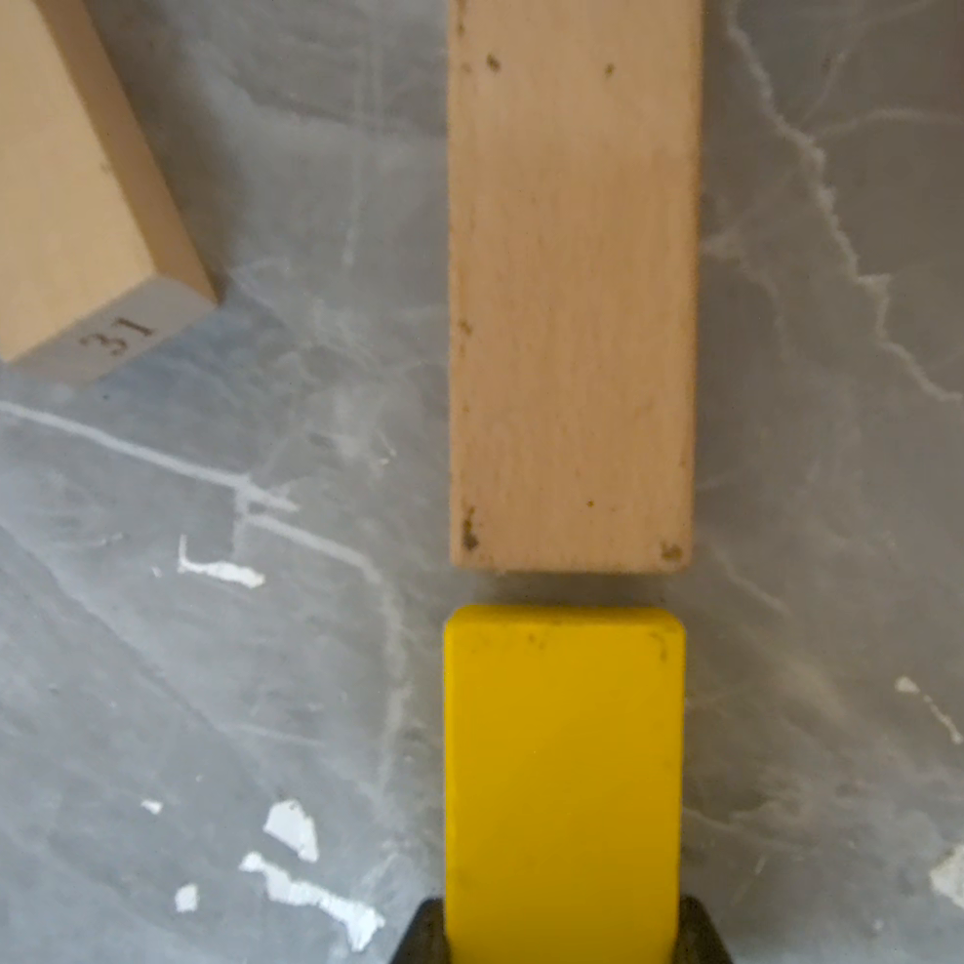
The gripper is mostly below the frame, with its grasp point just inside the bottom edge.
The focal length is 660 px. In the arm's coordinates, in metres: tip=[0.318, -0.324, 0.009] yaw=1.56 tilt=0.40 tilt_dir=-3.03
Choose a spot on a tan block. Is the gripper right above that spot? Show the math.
Tan block: pixel (572, 305)
Going straight down, the gripper lands at: (545, 936)
Offset right in the picture ≈ 0.004 m
Offset up in the picture ≈ 0.080 m
Picture right, in the arm's axes = (cos(yaw), sin(yaw)) = (cos(1.56), sin(1.56)) = (0.011, 1.000)
Picture up, in the arm's axes = (-sin(yaw), cos(yaw)) = (-1.000, 0.011)
Move = offset right · picture right + offset up · picture up = 0.004 · (0.011, 1.000) + 0.080 · (-1.000, 0.011) = (-0.080, 0.005) m
Target = tip + move = (0.318, -0.324) + (-0.080, 0.005) = (0.238, -0.319) m
Distance to move = √((-0.080)² + 0.005²) = 0.080 m
Lined up (within 0.02 m)? 0.080 ≥ 0.02, so no
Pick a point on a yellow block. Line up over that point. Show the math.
Yellow block: pixel (562, 772)
Going straight down, the gripper lands at: (545, 936)
Offset right in the picture ≈ 0.003 m
Offset up in the picture ≈ 0.027 m
Picture right, in the arm's axes = (cos(yaw), sin(yaw)) = (cos(1.56), sin(1.56)) = (0.011, 1.000)
Picture up, in the arm's axes = (-sin(yaw), cos(yaw)) = (-1.000, 0.011)
Move = offset right · picture right + offset up · picture up = 0.003 · (0.011, 1.000) + 0.027 · (-1.000, 0.011) = (-0.027, 0.003) m
Target = tip + move = (0.318, -0.324) + (-0.027, 0.003) = (0.291, -0.321) m
Distance to move = √((-0.027)² + 0.003²) = 0.027 m
Lined up to begin with (within 0.02 m)? 0.027 ≥ 0.02, so no
